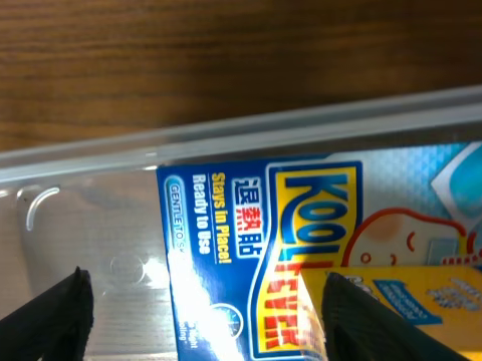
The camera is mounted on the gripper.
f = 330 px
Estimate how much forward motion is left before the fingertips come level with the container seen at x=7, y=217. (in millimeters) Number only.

95

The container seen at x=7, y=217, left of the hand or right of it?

left

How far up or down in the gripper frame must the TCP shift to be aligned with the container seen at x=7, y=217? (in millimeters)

31 down

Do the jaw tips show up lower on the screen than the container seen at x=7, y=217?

yes

